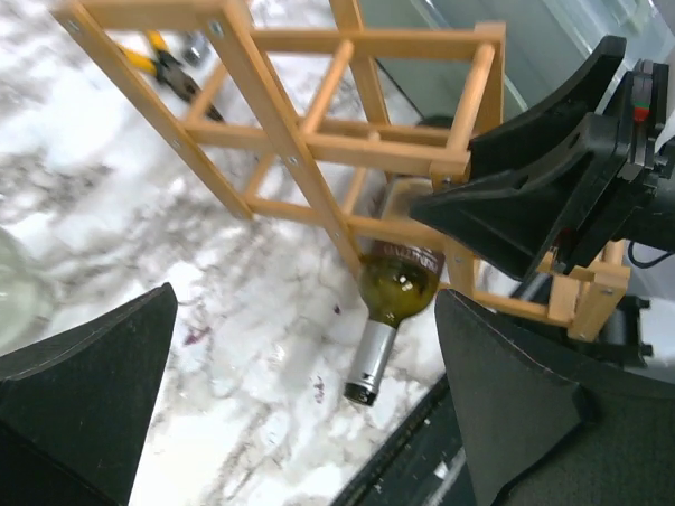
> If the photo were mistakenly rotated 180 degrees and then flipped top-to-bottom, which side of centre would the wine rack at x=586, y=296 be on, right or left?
left
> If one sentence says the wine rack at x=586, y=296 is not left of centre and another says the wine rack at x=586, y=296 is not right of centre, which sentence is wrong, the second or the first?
the second
